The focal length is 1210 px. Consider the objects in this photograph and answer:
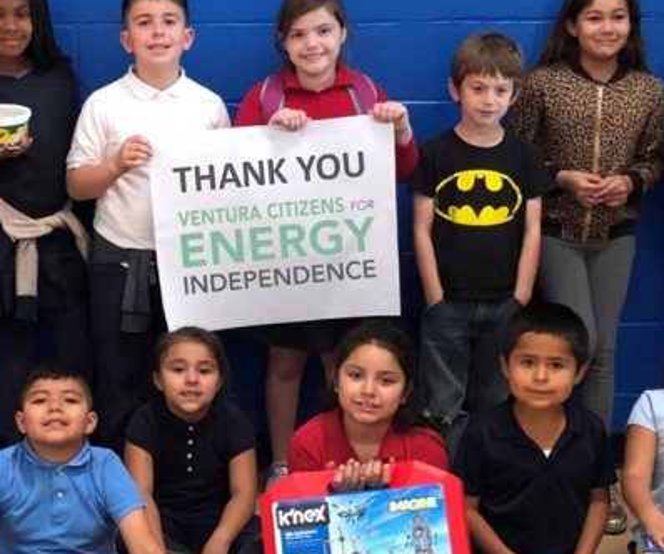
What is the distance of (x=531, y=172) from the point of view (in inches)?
139

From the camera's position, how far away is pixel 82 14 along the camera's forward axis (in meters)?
3.75

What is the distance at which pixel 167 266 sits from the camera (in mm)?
3507

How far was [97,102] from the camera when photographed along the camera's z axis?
3.52 m

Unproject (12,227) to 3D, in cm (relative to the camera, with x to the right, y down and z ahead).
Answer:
(-95, -15, 359)

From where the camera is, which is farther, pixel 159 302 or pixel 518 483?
pixel 159 302

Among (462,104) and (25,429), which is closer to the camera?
(25,429)

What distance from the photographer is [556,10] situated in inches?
149

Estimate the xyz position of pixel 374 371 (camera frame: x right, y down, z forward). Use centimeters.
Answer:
(11, 24, 311)

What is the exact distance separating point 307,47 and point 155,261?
30.0 inches

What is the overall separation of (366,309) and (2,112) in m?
1.19

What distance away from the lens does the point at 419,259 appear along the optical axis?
3560 millimetres

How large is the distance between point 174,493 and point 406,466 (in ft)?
2.43

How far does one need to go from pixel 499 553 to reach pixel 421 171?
1160 mm

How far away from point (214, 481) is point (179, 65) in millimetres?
1263

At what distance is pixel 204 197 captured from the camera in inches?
138

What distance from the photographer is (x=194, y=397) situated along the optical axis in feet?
10.6

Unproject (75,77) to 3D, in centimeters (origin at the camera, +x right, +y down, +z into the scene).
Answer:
(-79, -61, 372)

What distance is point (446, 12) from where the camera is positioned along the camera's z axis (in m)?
3.78

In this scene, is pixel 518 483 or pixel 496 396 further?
pixel 496 396

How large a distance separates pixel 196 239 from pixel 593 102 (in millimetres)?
1252
